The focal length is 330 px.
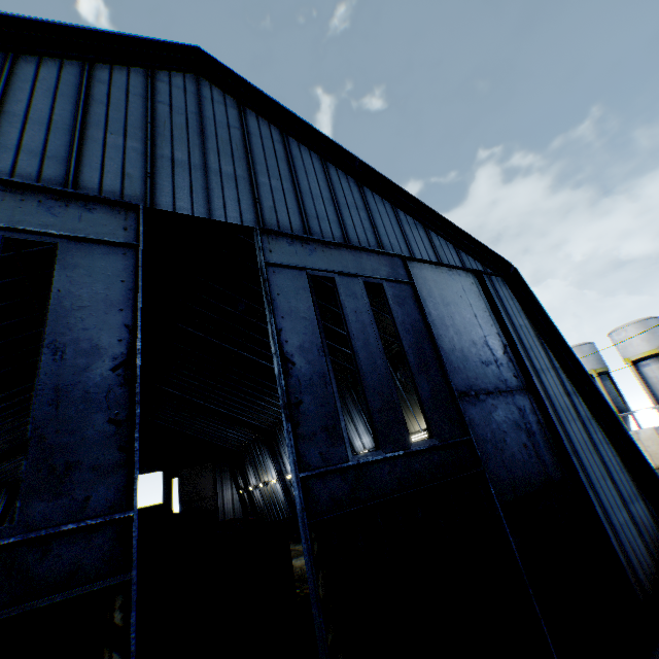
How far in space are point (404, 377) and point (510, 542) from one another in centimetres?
1190

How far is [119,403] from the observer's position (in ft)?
15.9

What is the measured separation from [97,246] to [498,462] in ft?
32.3

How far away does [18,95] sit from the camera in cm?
655

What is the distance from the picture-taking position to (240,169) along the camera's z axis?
340 inches

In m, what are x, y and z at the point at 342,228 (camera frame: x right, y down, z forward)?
(0.37, -2.95, 9.57)

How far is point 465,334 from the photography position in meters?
10.0

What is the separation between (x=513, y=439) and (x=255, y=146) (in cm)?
1079

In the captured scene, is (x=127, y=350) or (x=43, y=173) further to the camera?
(x=43, y=173)

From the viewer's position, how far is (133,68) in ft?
27.8

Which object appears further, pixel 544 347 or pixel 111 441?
pixel 544 347

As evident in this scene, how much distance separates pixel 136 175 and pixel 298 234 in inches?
144

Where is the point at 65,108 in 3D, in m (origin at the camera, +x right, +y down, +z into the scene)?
(-5.56, -4.65, 6.93)

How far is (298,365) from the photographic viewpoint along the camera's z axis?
6.57m

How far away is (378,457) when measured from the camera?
21.0ft

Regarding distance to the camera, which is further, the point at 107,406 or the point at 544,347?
the point at 544,347

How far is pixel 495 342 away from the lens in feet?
34.9

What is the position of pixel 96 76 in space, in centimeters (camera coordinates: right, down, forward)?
(-549, -595, 775)

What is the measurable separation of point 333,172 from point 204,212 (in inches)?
198

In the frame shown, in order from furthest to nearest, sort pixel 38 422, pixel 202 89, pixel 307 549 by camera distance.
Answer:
pixel 202 89, pixel 307 549, pixel 38 422

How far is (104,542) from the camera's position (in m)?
4.09

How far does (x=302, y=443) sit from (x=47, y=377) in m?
3.91

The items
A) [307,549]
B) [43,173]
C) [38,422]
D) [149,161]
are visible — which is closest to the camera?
[38,422]
